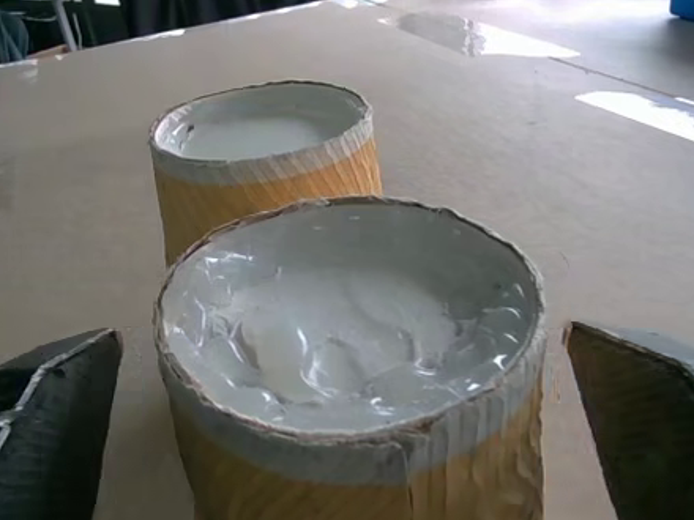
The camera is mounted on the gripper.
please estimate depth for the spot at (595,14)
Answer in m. 0.518 meters
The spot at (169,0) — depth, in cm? 99.4 centimeters
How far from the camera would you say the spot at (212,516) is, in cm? 8.3 centimeters
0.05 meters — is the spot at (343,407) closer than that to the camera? No
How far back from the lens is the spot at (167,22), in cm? 99.5 centimeters
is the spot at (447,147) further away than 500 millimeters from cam No
